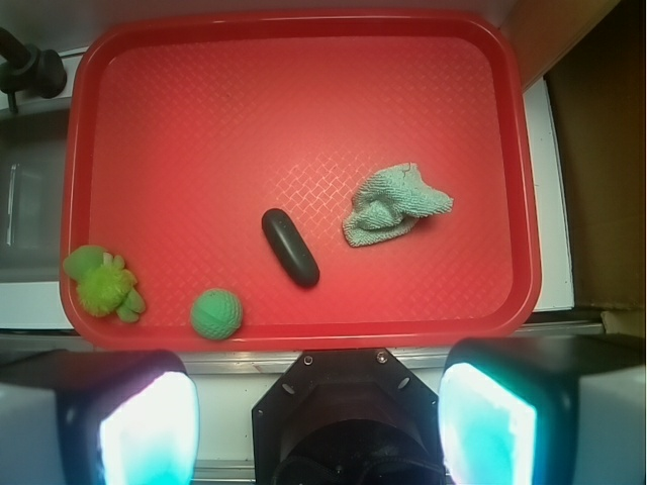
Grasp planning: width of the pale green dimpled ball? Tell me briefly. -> Probably around 1.5 inches.
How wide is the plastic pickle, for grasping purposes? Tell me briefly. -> I'd estimate 1.0 inches.
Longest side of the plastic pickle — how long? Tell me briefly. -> It's about 2.8 inches long.
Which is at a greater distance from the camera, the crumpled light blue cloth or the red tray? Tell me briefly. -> The red tray is further away.
